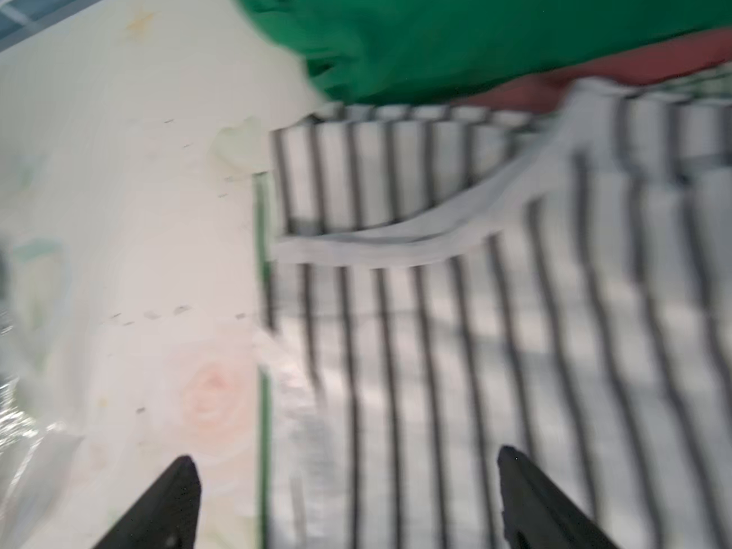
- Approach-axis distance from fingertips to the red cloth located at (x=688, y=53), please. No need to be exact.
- Looking down the gripper's axis, the fingertips are behind the red cloth by 0.14 m.
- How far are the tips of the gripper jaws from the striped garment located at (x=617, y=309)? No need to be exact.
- The striped garment is located 0.15 m from the end effector's fingertips.
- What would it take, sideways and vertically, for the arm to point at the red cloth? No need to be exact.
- In its own frame, the gripper should go toward the red cloth by 0.16 m right and 0.09 m up.
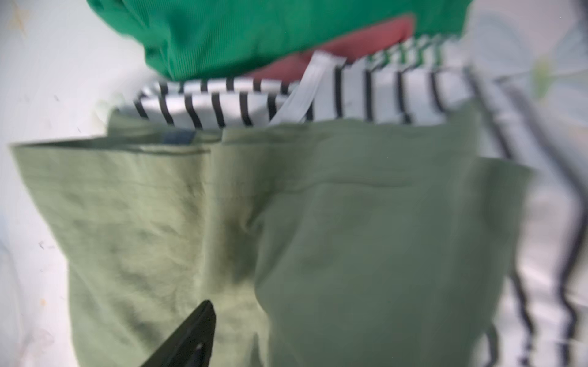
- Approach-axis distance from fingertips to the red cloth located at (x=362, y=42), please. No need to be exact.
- Looking down the gripper's axis, the fingertips are behind the red cloth by 0.10 m.
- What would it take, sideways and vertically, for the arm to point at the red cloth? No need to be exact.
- In its own frame, the gripper should go toward the red cloth by 0.04 m right and 0.11 m up.
